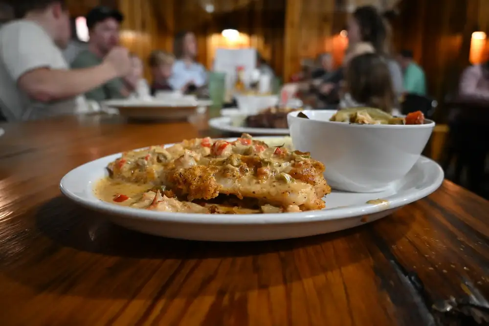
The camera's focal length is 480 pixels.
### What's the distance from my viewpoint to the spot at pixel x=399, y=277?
13.5 inches

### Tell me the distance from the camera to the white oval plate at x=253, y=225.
13.6 inches

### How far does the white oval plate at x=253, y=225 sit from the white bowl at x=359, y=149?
6.7 inches

